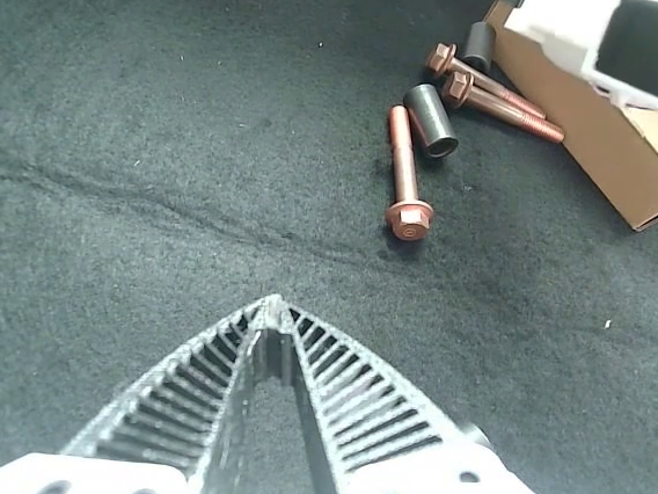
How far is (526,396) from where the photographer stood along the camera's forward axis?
21.4 centimetres

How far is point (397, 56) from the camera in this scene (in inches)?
11.23

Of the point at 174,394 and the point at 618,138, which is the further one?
the point at 618,138

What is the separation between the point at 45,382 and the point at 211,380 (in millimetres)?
91

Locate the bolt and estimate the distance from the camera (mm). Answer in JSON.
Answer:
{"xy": [404, 173], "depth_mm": 235}

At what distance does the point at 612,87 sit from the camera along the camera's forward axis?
165mm

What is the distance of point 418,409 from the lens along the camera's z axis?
0.092 meters

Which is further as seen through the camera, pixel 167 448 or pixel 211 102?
pixel 211 102

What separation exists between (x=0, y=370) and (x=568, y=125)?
273mm

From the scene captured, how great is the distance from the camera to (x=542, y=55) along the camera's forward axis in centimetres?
27.3

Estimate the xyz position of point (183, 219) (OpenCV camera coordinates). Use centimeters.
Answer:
(-5.6, -1.1, 20.2)

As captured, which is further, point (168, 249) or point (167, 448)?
point (168, 249)

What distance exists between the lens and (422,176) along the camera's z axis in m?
0.250

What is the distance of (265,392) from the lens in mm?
181

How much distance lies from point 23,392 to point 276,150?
13.2 cm

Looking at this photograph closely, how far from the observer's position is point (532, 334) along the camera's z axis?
0.750 feet

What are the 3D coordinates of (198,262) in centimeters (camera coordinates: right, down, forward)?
(-4.9, 0.6, 19.6)

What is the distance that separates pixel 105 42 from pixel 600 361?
258 mm
